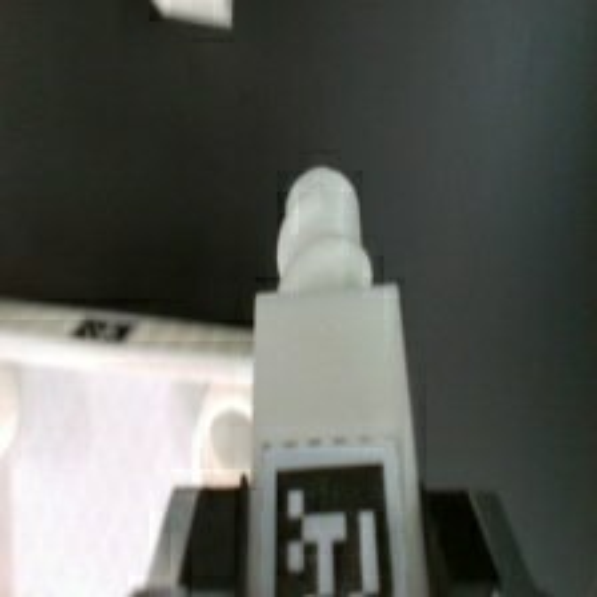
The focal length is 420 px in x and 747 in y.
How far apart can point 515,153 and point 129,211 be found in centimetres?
18.1

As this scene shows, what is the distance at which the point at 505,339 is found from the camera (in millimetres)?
211

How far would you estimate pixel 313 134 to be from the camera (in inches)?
7.62

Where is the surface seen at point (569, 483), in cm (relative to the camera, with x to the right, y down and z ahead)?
(14.0, 5.6, 22.2)

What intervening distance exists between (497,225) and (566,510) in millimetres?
97

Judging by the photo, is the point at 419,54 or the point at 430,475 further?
the point at 430,475

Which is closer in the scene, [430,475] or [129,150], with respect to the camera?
[129,150]

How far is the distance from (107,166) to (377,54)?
4.88 inches

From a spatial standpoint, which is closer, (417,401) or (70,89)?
(70,89)

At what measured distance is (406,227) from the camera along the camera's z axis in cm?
20.1

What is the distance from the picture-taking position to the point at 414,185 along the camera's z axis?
0.655 ft

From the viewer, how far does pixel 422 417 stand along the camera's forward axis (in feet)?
0.69

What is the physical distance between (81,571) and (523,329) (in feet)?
0.74

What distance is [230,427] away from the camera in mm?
192

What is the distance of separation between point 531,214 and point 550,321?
0.03 meters

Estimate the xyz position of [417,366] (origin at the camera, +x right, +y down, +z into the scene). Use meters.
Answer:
(0.057, 0.020, 0.209)

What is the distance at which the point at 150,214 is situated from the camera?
191 millimetres

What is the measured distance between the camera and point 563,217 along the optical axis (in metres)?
0.21

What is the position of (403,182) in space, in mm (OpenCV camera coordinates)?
(48, -30, 199)

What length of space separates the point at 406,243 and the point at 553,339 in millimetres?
81

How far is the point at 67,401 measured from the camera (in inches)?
7.62
